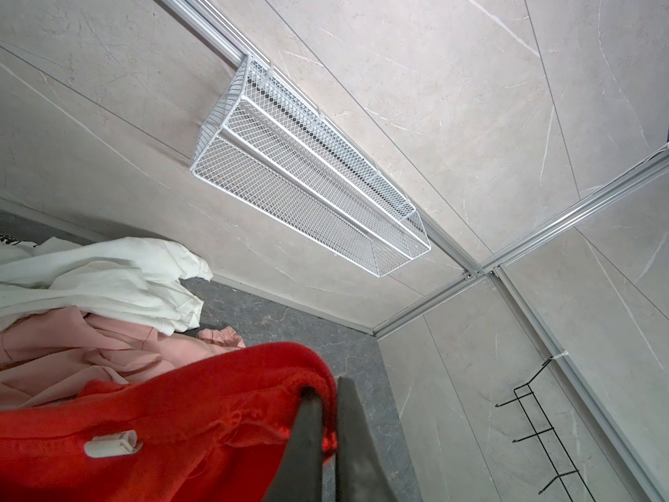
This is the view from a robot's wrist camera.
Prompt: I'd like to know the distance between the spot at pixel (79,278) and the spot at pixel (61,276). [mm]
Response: ~25 millimetres

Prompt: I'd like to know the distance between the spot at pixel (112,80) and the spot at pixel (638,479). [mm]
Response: ~1112 millimetres

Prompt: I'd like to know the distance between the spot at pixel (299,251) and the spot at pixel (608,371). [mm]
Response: ~759 millimetres

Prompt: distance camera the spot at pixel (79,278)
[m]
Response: ~0.354 metres

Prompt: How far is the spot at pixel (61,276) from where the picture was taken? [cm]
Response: ~35.6 centimetres

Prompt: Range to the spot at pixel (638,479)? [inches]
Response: ~22.5 inches

